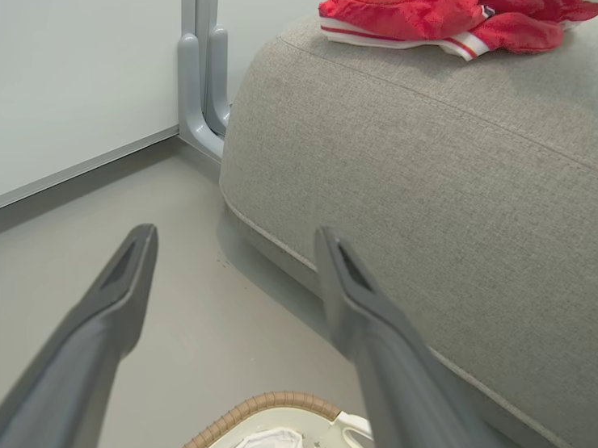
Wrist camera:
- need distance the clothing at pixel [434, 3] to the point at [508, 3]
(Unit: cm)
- 6.4 cm
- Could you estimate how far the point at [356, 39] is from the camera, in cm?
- 37.0 cm
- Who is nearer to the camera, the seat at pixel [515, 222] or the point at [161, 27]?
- The seat at pixel [515, 222]
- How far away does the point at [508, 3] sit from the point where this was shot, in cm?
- 33.8 cm
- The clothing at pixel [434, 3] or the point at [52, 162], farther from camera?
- The point at [52, 162]
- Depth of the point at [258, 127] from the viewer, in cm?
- 41.8 cm
